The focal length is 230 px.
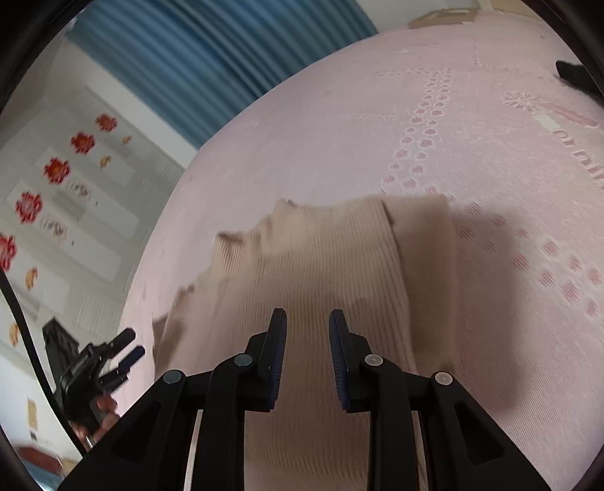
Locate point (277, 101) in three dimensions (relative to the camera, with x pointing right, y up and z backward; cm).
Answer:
(-10.9, 58.7, -73.2)

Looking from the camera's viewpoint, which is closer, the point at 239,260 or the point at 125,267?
the point at 239,260

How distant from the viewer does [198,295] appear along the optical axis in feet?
1.053

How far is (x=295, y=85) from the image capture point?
0.762 metres

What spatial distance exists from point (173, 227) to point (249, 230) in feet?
1.508

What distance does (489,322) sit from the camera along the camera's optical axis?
0.375ft

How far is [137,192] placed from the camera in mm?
1535

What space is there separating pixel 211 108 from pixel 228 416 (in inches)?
83.04

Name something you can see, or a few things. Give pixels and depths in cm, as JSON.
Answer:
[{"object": "pink bed cover", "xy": [415, 132], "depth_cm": 24.2}]

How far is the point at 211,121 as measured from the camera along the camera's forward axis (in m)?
1.637

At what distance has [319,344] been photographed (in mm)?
168

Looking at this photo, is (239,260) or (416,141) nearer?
(416,141)

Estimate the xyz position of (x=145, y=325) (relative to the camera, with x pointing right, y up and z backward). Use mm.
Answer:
(-387, -164, -445)

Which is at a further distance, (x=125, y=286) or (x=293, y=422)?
(x=125, y=286)

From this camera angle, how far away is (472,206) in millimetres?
158

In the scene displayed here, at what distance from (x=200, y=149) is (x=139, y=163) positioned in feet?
3.048

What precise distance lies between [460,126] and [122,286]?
182.9 cm

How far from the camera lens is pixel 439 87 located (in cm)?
25.8
